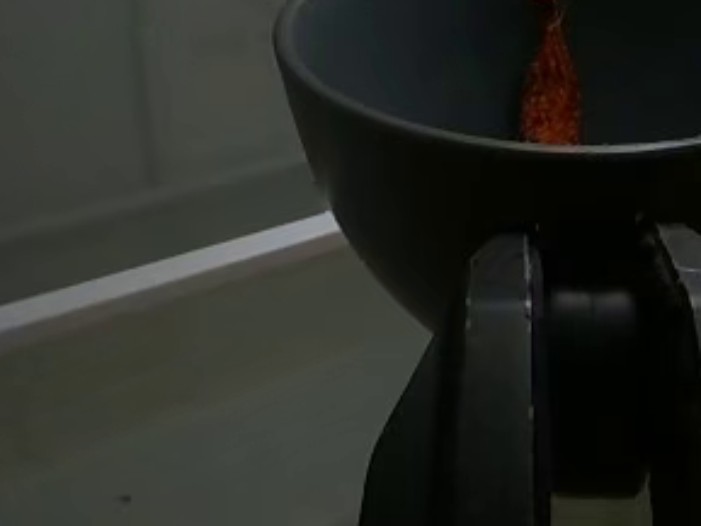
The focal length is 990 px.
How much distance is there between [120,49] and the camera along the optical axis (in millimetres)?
490

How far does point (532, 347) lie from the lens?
83 mm

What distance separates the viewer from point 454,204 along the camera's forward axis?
11.0 centimetres

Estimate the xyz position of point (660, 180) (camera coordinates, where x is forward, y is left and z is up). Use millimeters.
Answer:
(101, -33, 9)

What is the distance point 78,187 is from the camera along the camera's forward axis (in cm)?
52.8

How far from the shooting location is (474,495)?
7.1 centimetres

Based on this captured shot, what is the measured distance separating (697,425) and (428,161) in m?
0.04

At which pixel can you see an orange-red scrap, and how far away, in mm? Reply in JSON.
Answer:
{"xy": [546, 73], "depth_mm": 177}

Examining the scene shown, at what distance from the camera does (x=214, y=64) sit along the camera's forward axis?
516 mm

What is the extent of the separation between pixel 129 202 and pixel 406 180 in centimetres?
45.0

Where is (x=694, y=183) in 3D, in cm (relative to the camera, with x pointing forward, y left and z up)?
(10.1, -3.7, 0.8)

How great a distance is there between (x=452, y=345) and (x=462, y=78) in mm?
104

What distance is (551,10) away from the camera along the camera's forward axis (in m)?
0.18

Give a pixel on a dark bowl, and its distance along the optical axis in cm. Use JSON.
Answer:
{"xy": [588, 110], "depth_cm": 18.5}

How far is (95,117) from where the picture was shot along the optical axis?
508mm
